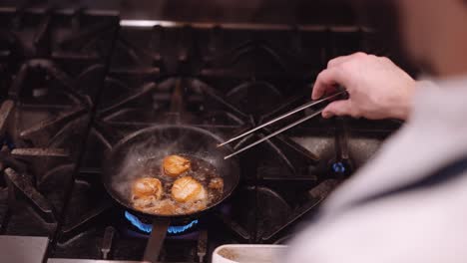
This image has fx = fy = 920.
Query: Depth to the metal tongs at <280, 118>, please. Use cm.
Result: 140.9 cm
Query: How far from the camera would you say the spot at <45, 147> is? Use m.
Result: 1.506 m
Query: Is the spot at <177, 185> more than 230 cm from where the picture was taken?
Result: nope
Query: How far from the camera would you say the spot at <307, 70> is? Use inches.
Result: 66.2 in
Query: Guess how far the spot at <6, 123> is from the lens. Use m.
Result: 1.528 m
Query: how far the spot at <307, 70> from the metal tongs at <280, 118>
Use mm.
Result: 293 mm
